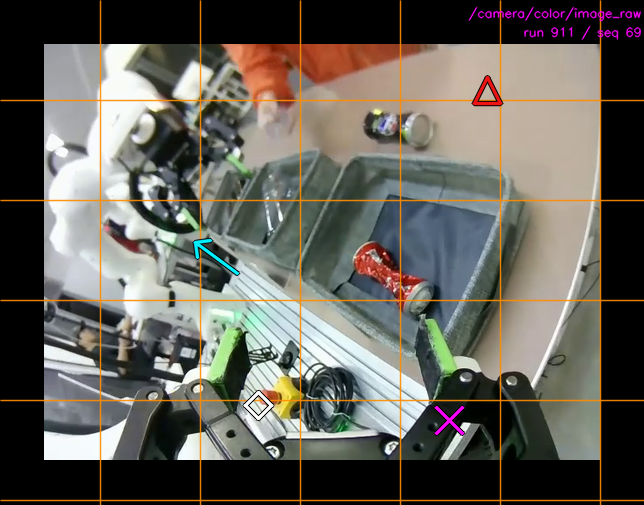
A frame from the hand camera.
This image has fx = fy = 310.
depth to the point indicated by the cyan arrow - 2.872m
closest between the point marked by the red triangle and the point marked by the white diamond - the point marked by the red triangle
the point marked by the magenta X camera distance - 0.080m
